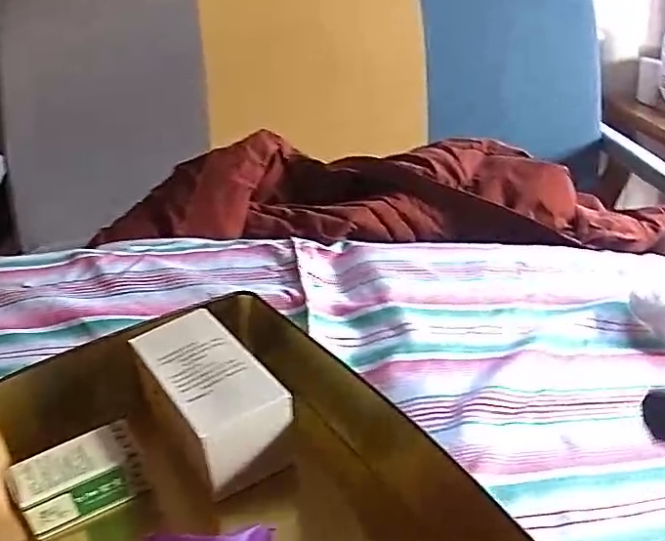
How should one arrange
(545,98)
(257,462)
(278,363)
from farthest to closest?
(545,98)
(278,363)
(257,462)

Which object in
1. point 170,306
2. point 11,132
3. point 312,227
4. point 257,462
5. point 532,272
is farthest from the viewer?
point 11,132

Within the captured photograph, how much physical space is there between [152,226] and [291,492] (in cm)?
43.7

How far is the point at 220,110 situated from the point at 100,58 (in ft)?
0.785

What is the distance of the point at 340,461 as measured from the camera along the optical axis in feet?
1.073

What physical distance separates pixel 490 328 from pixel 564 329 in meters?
0.067

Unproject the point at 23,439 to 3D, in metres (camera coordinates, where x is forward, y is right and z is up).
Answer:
(0.324, -0.190, -0.098)

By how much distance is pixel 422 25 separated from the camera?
3.404 ft

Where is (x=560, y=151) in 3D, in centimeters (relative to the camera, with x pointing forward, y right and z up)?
(113.3, 45.2, 25.5)

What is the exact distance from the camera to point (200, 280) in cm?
50.1

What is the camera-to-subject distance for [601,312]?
492 millimetres

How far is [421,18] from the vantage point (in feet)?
3.396

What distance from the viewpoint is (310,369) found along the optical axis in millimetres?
348

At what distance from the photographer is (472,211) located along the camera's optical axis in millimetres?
679

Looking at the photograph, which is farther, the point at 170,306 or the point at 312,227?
the point at 312,227

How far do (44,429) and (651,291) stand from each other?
0.489 metres

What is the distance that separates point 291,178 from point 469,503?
0.536 m

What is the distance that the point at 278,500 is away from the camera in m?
0.302

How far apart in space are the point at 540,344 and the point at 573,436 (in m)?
0.099

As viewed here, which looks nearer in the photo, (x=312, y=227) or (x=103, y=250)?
(x=103, y=250)

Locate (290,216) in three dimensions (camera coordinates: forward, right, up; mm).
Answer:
(673, -45, 61)

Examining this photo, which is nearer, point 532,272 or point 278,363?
point 278,363

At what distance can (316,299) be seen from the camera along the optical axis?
48.8 cm
